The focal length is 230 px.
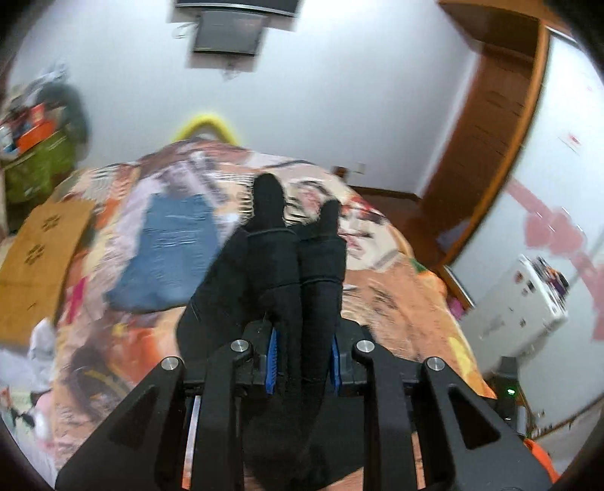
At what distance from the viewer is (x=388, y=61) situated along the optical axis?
124.7 cm

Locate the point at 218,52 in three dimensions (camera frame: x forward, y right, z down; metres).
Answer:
(0.908, -0.481, -1.076)

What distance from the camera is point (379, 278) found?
0.51 m

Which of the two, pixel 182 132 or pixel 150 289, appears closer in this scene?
pixel 150 289

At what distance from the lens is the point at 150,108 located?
101.8 centimetres

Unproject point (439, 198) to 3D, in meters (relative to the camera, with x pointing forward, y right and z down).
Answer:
(2.025, 1.369, -0.457)

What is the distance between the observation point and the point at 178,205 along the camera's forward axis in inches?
20.30

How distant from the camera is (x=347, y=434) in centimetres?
20.8

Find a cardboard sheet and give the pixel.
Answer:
(37,261)

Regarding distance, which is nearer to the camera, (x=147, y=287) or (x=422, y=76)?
(x=147, y=287)

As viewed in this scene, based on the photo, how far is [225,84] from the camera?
3.640ft

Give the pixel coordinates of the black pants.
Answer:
(287,264)

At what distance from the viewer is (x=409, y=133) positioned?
1778 millimetres

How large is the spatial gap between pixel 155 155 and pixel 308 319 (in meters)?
0.80

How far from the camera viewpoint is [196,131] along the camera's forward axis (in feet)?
4.06

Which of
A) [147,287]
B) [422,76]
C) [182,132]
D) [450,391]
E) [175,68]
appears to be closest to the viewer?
[450,391]

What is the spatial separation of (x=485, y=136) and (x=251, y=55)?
1927 mm

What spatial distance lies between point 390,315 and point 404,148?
1.93 metres

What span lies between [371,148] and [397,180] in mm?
540
